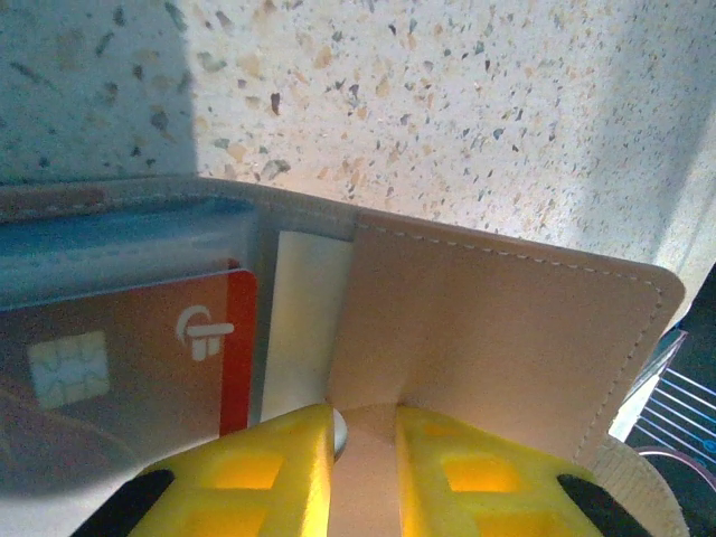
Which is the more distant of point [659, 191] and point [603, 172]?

point [659, 191]

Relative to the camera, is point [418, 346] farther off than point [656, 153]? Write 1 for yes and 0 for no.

0

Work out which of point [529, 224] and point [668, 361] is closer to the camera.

point [529, 224]

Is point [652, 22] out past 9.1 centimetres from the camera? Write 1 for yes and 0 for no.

1

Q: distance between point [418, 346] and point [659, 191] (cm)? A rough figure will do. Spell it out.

twenty-three centimetres

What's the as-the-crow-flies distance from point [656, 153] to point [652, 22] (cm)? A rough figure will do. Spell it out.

eight centimetres

